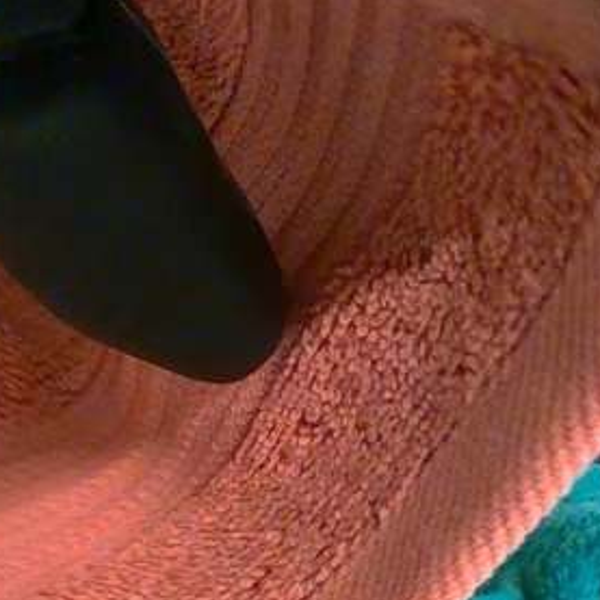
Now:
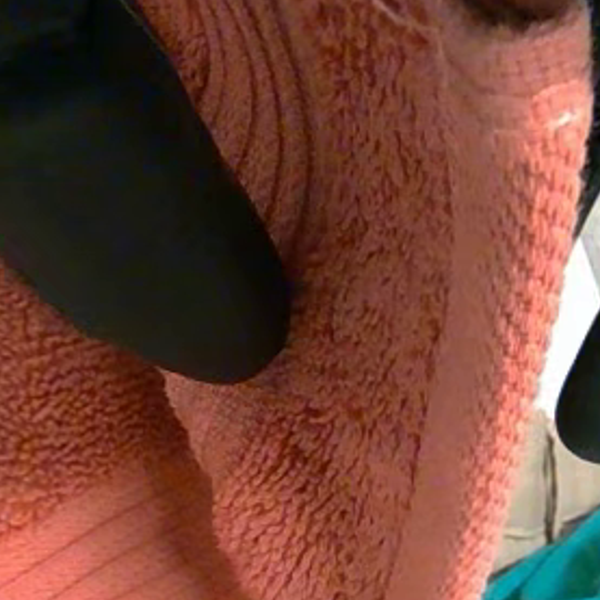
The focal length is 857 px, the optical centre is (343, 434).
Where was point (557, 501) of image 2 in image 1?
hidden
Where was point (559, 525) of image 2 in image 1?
hidden
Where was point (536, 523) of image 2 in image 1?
hidden
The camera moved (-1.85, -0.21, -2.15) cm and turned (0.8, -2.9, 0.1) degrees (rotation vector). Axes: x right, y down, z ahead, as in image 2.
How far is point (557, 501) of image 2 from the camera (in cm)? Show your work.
Match in image 1: hidden, so can't triangulate
Depth ≈ 27.3 cm
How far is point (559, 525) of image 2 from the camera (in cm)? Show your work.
Match in image 1: hidden, so can't triangulate
Depth ≈ 27.0 cm
